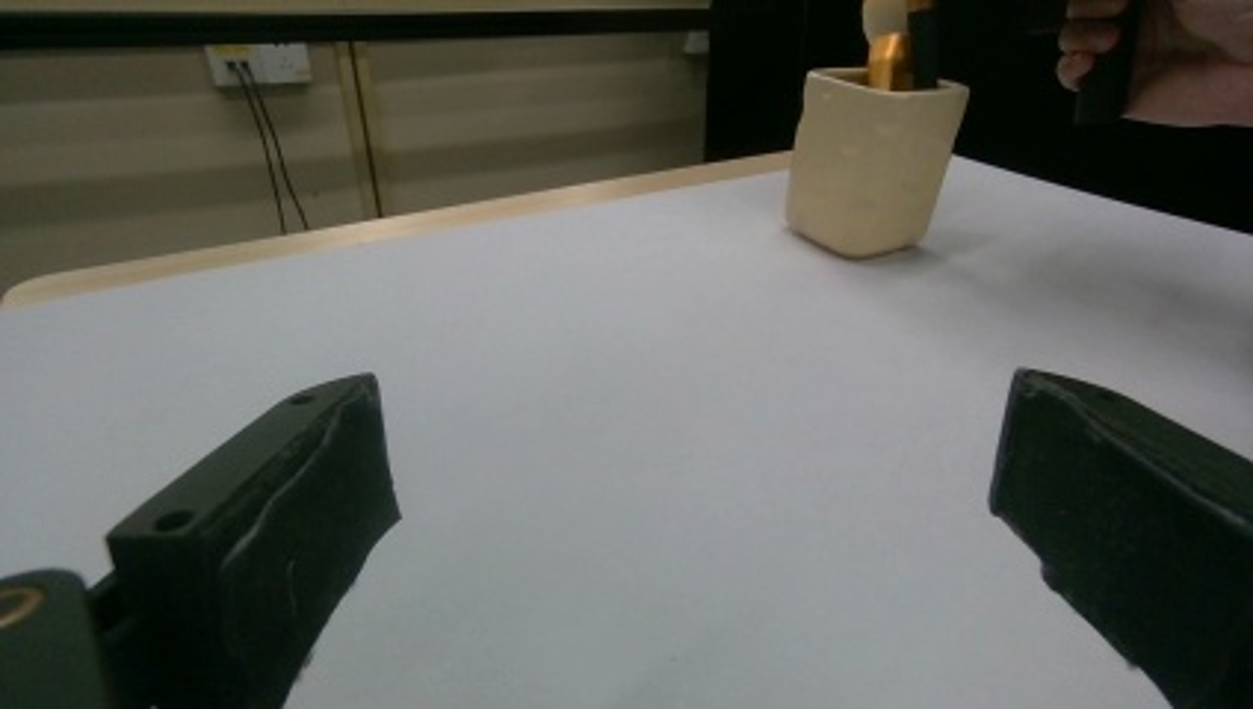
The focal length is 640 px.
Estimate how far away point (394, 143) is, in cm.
144.6
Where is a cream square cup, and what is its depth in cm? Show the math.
Position in the image: (876, 137)
Opposite edges: (856, 258), (886, 92)
Span in the image = √((886 − 856)² + (258 − 92)²) = 169 px
Actual span ≈ 10.3 cm
Distance = focal length × actual span ÷ span in the image = 640 × 10.3 ÷ 169 = 39.0 cm
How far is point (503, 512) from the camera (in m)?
0.232
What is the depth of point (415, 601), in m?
0.200
